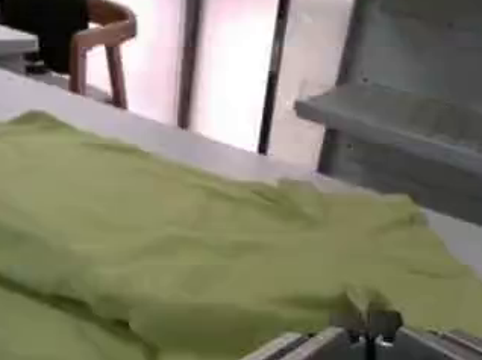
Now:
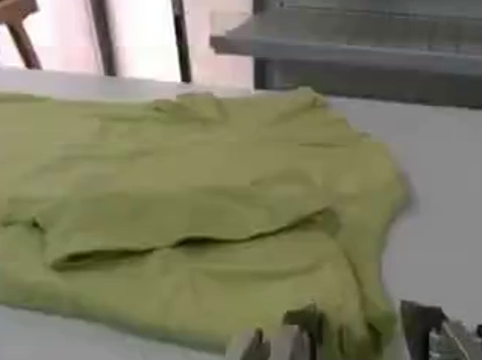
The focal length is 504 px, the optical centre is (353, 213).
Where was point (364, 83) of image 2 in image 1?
[428, 171]
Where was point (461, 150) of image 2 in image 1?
out of view
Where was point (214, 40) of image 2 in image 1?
[298, 104]
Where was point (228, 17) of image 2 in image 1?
[316, 86]
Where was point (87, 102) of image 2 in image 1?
[191, 168]
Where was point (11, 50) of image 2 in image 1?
[102, 71]
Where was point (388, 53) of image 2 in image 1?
[466, 154]
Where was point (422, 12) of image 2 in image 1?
out of view
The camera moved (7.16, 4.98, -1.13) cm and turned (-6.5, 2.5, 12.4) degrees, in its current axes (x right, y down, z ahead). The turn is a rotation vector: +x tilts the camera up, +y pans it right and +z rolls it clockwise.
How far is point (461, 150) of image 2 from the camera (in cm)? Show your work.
Match in image 1: out of view, so can't triangulate
Estimated depth ≈ 43.5 cm
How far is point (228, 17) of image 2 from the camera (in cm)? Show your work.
Match in image 1: (316, 86)
Lens distortion: small
Without the rotation = (316, 86) rotated by (6.5, -2.5, -12.4) degrees = (258, 37)
Shift in x = 258 − 228 = 30 px
Pixels from centre = 258 − 353 = -95 px
Depth = (focal length × move right − pixels from centre × move ahead) ÷ shift = (504 × 7.16 − (-95) × (-1.13)) ÷ 30 = (3608.64 − 107.35) ÷ 30 = 3501.29 ÷ 30 = 116.7 cm
